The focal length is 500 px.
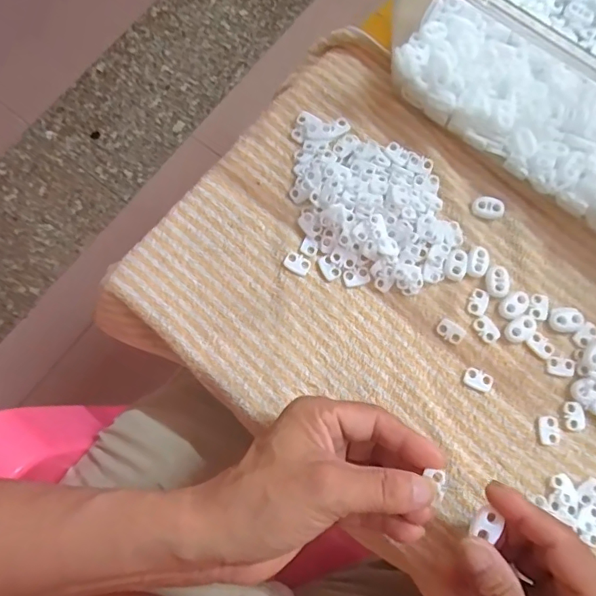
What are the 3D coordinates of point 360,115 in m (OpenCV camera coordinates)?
(0.047, -0.139, 0.378)

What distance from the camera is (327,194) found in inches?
13.88

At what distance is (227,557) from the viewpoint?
247mm

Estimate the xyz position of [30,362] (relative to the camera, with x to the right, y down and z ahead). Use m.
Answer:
(-0.447, 0.108, 0.845)

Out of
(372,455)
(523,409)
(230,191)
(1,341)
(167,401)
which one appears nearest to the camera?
(372,455)

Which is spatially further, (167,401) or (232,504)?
(167,401)

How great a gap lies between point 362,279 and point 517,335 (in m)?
0.111

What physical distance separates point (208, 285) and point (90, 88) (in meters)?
0.801

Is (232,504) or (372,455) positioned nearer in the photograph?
(232,504)

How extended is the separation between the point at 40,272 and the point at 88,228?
0.111m

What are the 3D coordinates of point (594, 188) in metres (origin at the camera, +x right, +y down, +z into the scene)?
(0.198, -0.073, 0.331)

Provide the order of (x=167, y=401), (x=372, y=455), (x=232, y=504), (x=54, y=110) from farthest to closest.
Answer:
(x=54, y=110)
(x=167, y=401)
(x=372, y=455)
(x=232, y=504)

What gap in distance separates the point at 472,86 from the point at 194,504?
1.028 ft

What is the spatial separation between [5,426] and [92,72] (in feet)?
2.755

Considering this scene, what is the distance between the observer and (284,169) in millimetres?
371

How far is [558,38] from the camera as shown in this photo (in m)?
0.228

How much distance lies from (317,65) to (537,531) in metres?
0.345

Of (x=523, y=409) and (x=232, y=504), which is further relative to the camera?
(x=523, y=409)

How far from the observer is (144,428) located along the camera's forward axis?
0.380m

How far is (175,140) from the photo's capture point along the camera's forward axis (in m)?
0.936

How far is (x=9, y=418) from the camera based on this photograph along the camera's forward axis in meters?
0.354

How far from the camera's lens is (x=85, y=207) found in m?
0.901

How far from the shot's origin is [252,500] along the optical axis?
0.242 meters
